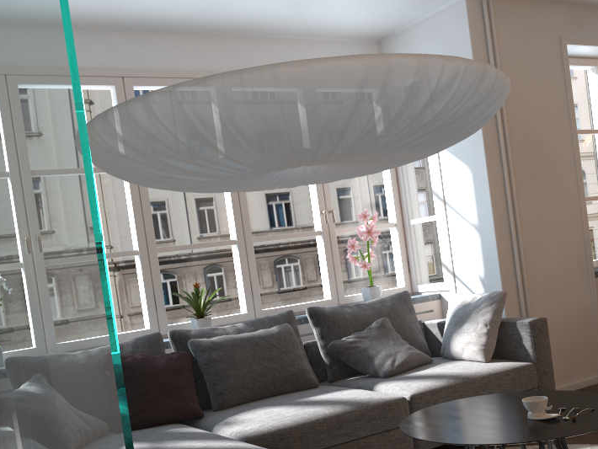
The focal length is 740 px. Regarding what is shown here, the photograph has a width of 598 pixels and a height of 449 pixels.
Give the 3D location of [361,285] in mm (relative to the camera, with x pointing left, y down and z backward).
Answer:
(-4548, 4457, -53749)

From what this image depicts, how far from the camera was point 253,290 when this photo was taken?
16.7 ft

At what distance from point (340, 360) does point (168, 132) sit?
2.72m

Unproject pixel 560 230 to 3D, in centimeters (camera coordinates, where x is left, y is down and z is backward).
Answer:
(-187, 4, -532)

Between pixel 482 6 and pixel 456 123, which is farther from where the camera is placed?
pixel 482 6

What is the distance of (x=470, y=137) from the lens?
5.14 meters

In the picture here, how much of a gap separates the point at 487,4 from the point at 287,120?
11.9 feet

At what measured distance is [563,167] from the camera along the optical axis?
5.40 metres

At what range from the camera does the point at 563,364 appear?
5.19 metres

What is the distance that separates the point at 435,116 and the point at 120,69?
3083mm

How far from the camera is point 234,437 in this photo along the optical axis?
11.1 ft

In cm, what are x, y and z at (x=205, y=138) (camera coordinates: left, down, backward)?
(26, -23, -209)

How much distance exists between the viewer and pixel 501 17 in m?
5.25

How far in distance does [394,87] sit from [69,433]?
1.35 metres

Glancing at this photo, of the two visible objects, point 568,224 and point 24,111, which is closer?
point 24,111

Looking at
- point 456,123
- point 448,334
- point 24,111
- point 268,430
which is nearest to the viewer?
point 24,111

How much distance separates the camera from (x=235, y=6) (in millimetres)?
4761

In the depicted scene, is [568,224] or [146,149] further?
[568,224]

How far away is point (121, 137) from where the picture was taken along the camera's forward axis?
2170 millimetres

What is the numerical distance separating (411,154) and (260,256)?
2045 inches

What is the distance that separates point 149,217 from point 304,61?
3.03 meters

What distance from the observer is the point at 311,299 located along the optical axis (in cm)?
5375

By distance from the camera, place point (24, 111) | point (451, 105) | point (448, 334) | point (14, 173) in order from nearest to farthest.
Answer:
1. point (24, 111)
2. point (14, 173)
3. point (451, 105)
4. point (448, 334)
